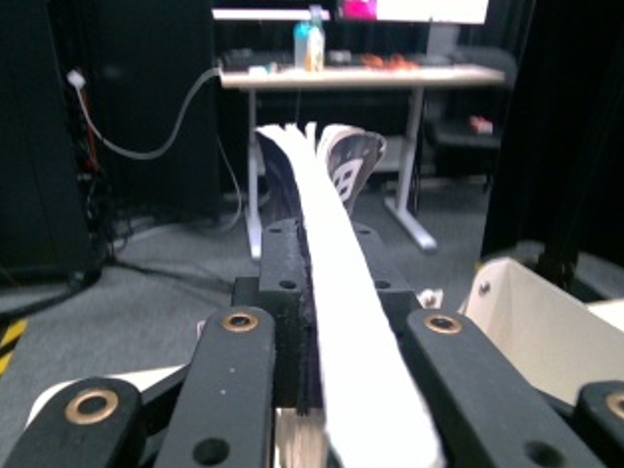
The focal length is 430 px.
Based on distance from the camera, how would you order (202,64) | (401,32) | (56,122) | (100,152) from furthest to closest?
(401,32), (100,152), (202,64), (56,122)

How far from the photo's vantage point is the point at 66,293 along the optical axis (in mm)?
1561

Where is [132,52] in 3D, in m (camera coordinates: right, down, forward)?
(-0.679, -0.686, 1.583)

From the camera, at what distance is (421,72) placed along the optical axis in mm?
1727

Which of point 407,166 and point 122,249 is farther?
point 407,166

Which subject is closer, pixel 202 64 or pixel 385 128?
pixel 202 64

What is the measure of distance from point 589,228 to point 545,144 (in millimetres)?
361

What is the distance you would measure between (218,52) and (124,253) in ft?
3.173

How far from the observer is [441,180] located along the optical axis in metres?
2.691

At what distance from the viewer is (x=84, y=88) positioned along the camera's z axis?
1.692 m

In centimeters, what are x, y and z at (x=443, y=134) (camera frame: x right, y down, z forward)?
(64.3, -49.2, 218.6)

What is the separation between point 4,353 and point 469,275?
1.683 metres

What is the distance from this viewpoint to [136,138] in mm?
1731

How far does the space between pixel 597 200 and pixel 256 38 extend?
4.813ft

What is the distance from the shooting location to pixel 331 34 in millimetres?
1976

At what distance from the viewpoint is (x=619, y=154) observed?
1434 mm

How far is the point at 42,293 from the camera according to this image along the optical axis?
1558mm

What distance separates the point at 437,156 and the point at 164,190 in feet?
5.293

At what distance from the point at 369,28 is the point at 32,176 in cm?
154.5

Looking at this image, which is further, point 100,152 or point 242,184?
point 242,184

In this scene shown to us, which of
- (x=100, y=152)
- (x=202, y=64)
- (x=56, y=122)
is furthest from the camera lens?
(x=100, y=152)

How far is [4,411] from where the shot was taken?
109.9cm

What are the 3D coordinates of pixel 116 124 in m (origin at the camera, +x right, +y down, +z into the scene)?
(-0.805, -0.452, 1.722)
